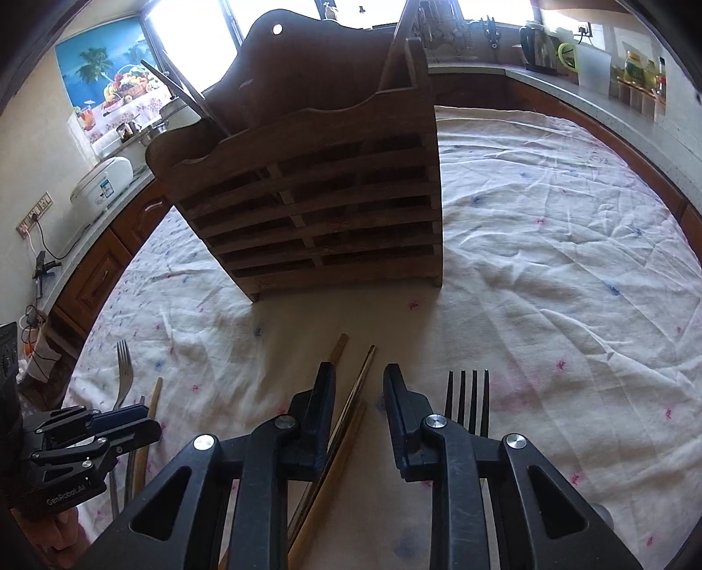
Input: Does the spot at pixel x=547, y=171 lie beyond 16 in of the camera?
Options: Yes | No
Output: No
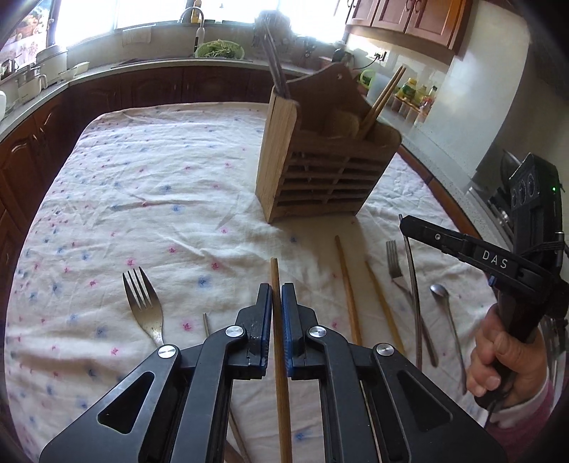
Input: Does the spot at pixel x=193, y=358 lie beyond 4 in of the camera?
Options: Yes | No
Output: No
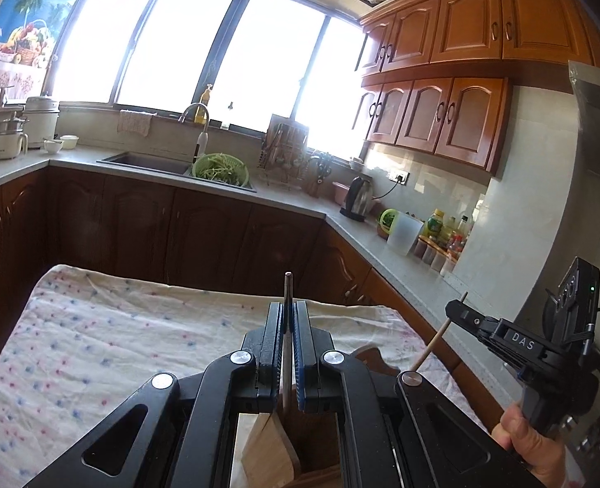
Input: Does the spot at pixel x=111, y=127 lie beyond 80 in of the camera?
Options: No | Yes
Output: No
